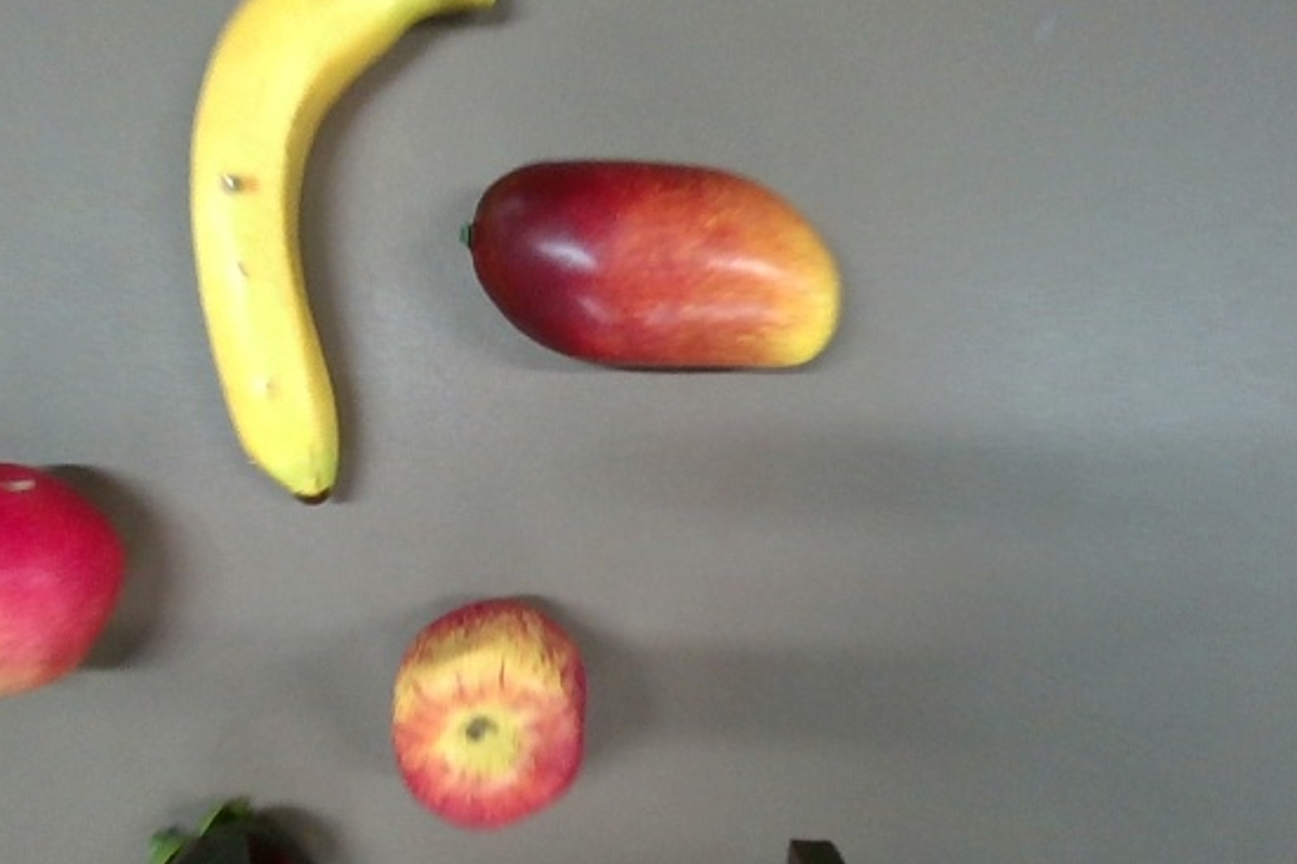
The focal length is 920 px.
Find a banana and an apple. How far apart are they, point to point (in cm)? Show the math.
Banana: at (262, 227), depth ≈ 29.8 cm
Apple: at (490, 712), depth ≈ 29.4 cm
Difference in the image plane ≈ 17.5 cm
Depth difference = 29.8 - 29.4 = 0.4 cm
Distance = sqrt(difference in the image plane^2 + depth difference^2) = sqrt(17.5^2 + 0.4^2) = 17.5 cm
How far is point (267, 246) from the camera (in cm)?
29.9
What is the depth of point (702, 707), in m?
0.35
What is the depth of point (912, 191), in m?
0.32
